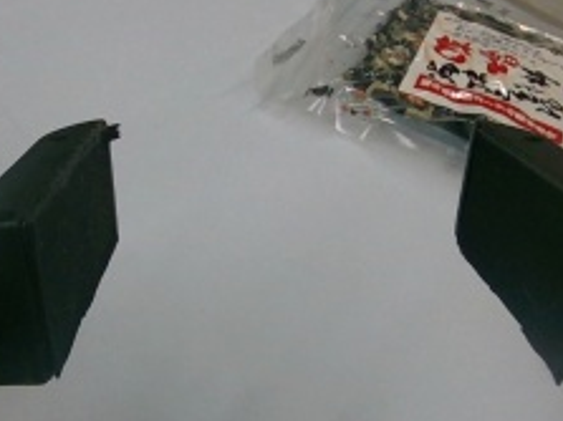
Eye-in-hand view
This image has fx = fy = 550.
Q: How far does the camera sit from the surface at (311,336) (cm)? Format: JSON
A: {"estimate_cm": 20.2}
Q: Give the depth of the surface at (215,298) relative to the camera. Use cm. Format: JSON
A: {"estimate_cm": 20.5}
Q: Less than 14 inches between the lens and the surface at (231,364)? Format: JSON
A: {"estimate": true}
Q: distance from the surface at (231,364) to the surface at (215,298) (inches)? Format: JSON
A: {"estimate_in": 1.0}
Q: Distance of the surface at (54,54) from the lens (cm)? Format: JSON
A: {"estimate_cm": 27.9}
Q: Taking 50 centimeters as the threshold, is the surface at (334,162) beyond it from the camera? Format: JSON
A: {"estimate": false}
